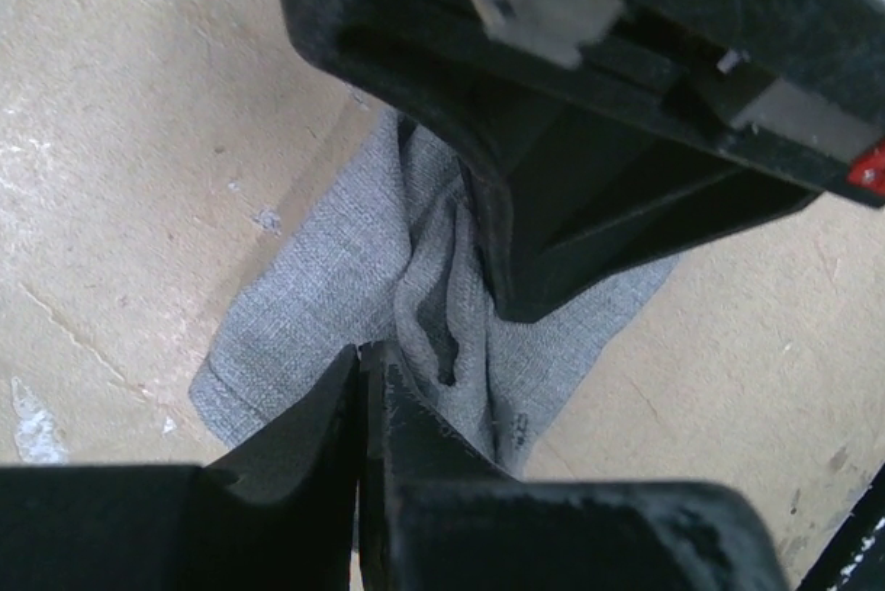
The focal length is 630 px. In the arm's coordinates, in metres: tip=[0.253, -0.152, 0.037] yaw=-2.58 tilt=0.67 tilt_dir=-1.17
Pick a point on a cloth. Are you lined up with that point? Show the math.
Cloth: pixel (370, 279)
Spot straight below the gripper: (367, 338)
Offset right in the picture ≈ 0.000 m
Offset up in the picture ≈ 0.015 m
Picture right, in the arm's axes = (cos(yaw), sin(yaw)) = (cos(-2.58), sin(-2.58)) = (-0.846, -0.533)
Picture up, in the arm's axes = (-sin(yaw), cos(yaw)) = (0.533, -0.846)
Move = offset right * picture right + offset up * picture up = 0.000 * (-0.846, -0.533) + 0.015 * (0.533, -0.846) = (0.008, -0.013) m
Target = tip + move = (0.253, -0.152) + (0.008, -0.013) = (0.261, -0.165) m
Distance to move = sqrt(0.008^2 + (-0.013)^2) = 0.015 m
Lined up (within 0.02 m)? 0.015 < 0.02, so yes
